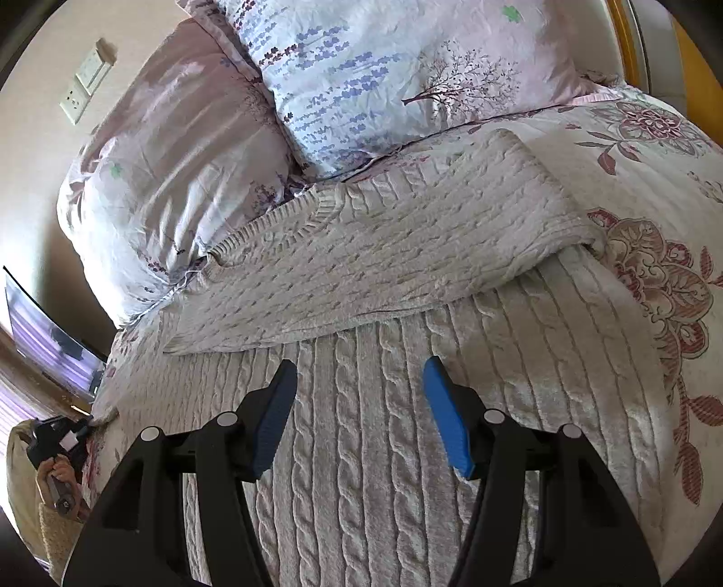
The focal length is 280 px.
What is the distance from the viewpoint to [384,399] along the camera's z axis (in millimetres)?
129

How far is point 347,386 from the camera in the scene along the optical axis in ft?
0.468

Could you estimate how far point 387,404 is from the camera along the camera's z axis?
4.98 inches

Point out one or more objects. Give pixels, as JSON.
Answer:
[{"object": "cream cable-knit sweater", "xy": [384, 429]}]

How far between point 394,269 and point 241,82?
0.309 meters

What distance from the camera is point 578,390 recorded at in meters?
0.084

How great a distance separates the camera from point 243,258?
12.09 inches

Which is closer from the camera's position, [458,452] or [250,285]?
[458,452]

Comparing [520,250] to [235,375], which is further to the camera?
[235,375]

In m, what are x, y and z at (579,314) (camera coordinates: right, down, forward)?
(0.104, 0.010, 0.102)

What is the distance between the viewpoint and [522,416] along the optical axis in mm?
92

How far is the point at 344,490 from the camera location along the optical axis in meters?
0.107

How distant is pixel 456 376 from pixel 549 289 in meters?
0.065

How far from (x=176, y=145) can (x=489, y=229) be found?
351 mm

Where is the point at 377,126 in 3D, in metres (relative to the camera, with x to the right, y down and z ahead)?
(0.019, -0.184, 0.267)

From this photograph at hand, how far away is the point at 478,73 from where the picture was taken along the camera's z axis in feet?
0.680

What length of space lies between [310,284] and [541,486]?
0.193 m

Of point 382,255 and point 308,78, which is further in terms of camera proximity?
point 308,78
